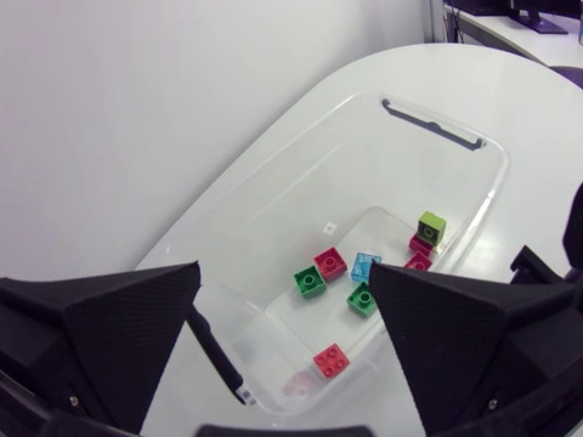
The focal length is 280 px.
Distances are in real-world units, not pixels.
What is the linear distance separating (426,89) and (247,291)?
0.576 meters

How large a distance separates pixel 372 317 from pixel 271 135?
42.7 centimetres

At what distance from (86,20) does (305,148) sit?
37.0 centimetres

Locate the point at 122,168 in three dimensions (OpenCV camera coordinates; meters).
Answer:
(-0.280, -0.079, 0.389)

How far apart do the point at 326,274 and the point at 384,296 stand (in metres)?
0.242

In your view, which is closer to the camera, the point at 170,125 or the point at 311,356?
the point at 311,356

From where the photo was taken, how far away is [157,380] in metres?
0.069

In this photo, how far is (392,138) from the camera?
0.298 metres

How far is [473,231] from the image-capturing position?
15.8 cm

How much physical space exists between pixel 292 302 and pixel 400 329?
0.924ft

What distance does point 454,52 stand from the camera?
60.6cm

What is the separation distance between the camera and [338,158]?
0.999 feet

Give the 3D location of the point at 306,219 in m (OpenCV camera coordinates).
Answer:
(0.018, 0.001, 0.322)

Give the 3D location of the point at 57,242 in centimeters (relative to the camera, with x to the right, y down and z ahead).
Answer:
(-38.2, 4.8, 33.1)

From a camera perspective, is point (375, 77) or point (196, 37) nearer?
point (196, 37)

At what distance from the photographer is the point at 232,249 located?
27.1 centimetres

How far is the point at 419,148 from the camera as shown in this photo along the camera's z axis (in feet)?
0.908

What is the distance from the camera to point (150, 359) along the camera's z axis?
0.215 ft

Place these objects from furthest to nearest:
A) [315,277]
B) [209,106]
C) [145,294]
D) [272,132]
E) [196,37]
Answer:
1. [272,132]
2. [209,106]
3. [196,37]
4. [315,277]
5. [145,294]

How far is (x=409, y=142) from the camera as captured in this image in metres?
0.284

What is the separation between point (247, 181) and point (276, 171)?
0.104 ft

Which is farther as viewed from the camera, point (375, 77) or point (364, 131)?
point (375, 77)

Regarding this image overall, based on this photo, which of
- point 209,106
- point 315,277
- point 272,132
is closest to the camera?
point 315,277
